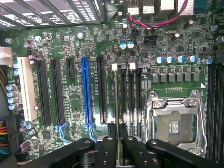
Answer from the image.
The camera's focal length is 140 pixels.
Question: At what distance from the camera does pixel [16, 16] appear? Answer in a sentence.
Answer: Looking through the camera, pixel [16, 16] is about 148 mm away.

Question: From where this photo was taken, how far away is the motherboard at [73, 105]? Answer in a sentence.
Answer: In this image, the depth of the motherboard at [73, 105] is roughly 195 mm.

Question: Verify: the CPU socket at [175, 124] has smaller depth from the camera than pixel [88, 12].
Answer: No

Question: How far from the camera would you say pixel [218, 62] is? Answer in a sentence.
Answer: The camera sees pixel [218, 62] at a depth of 163 mm.

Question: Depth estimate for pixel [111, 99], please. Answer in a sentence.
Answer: The depth of pixel [111, 99] is 190 mm.

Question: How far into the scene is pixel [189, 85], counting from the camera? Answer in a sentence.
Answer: Seen from the camera, pixel [189, 85] lies at a depth of 183 mm.

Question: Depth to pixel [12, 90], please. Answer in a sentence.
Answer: Pixel [12, 90] appears at a camera distance of 193 mm.

